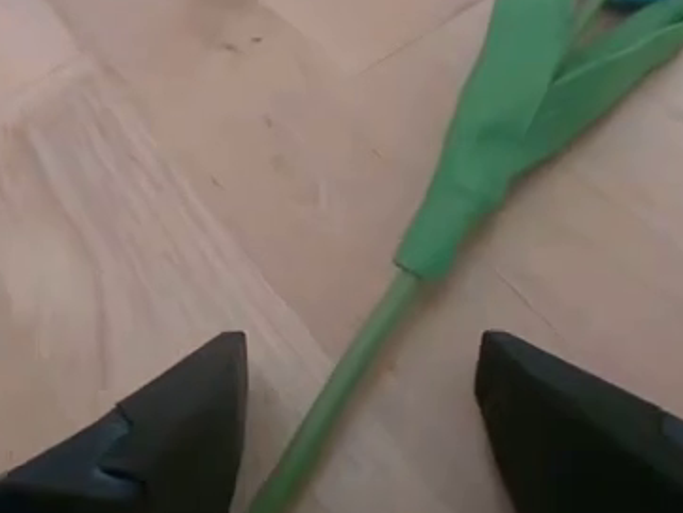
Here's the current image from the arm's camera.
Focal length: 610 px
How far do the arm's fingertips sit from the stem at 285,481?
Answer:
2.6 centimeters away.
